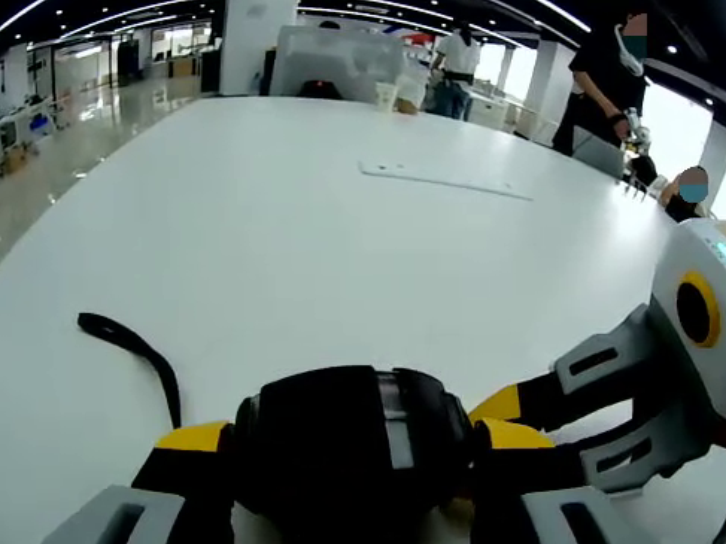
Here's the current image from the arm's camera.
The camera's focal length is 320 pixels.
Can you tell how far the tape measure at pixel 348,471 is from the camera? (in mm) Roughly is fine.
67
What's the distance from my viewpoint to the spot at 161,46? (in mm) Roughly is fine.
3576
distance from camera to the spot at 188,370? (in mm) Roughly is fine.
171
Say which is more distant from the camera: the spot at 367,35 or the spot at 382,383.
spot at 367,35
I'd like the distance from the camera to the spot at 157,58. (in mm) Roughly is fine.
3699
